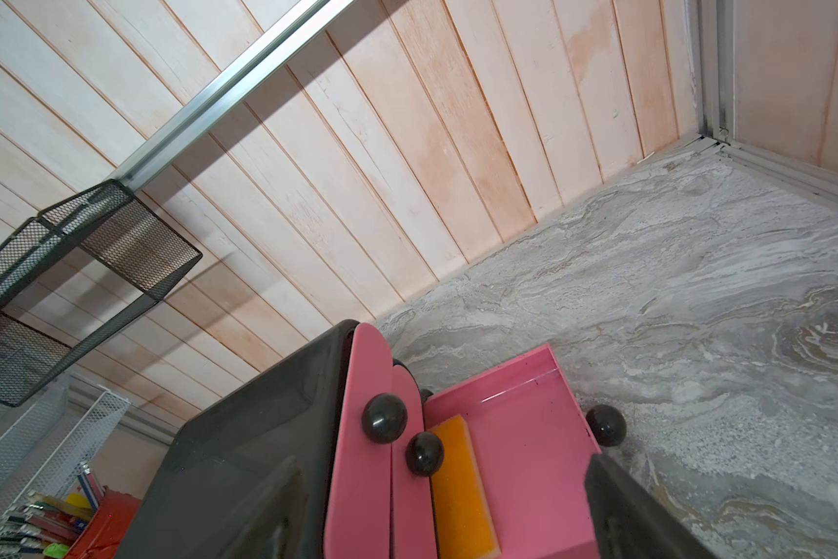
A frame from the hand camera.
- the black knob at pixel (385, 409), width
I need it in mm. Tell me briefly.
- Around 30 mm across.
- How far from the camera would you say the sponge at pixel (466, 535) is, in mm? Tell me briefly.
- It's about 274 mm away.
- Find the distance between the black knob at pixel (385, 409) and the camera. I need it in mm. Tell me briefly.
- 227 mm, roughly.
